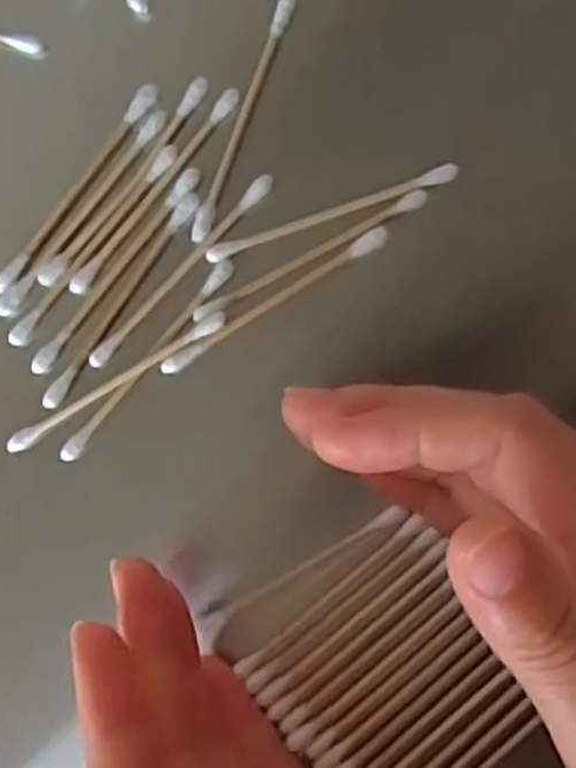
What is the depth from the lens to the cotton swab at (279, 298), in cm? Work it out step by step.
Opposite edges: (162, 372), (388, 230)
Actual span parallel to the image plane ~ 7.4 cm
Span in the image = sqrt((388 - 162)**2 + (372 - 230)**2) = 267 px
Focal length ~ 890 px
Depth = focal length * actual span / span in the image = 890 * 7.4 / 267 = 24.7 cm
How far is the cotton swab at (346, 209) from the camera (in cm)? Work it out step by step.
Opposite edges: (205, 256), (458, 169)
Actual span parallel to the image plane ~ 7.5 cm
Span in the image = sqrt((458 - 205)**2 + (256 - 169)**2) = 268 px
Depth = focal length * actual span / span in the image = 890 * 7.5 / 268 = 24.9 cm
